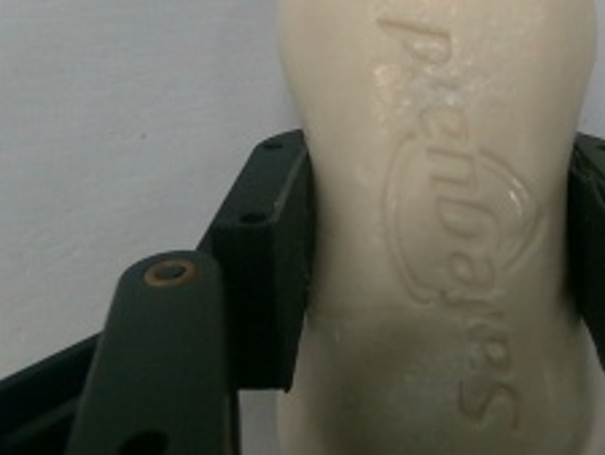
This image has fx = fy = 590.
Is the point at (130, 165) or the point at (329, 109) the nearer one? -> The point at (329, 109)
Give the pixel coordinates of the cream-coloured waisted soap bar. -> (447, 232)
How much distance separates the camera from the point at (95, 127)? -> 0.119 m
